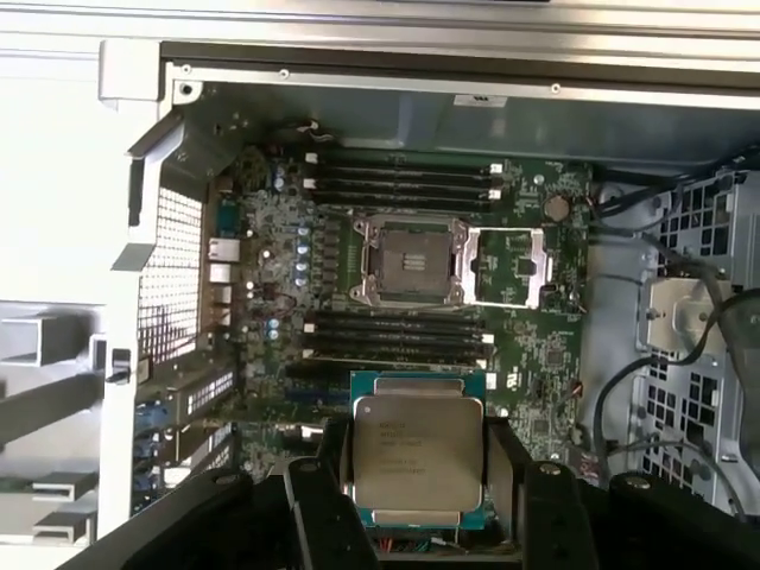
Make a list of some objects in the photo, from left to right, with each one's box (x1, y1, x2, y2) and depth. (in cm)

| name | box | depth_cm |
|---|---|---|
| green computer motherboard | [218, 147, 591, 477] | 38.8 |
| black cable | [590, 185, 685, 233] | 37.0 |
| black cable | [593, 166, 671, 188] | 39.8 |
| black cable | [596, 142, 760, 218] | 39.9 |
| black cable | [598, 227, 720, 291] | 31.4 |
| black cable | [609, 441, 747, 522] | 30.7 |

